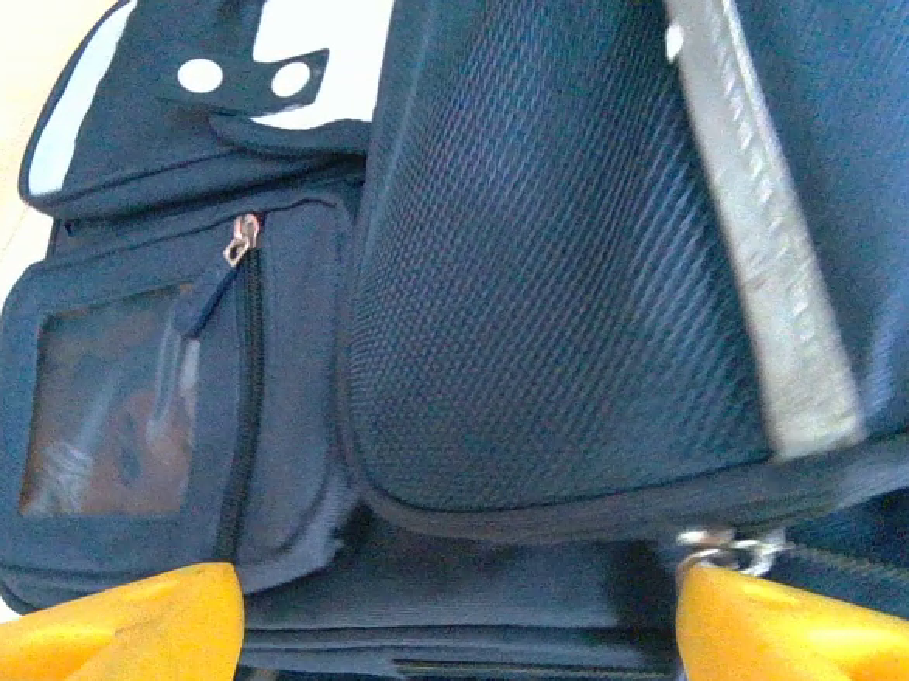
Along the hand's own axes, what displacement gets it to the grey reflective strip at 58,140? Left 16.6 centimetres; up 4.8 centimetres; forward 20.1 centimetres.
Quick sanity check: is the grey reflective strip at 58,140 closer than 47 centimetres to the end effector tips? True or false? True.
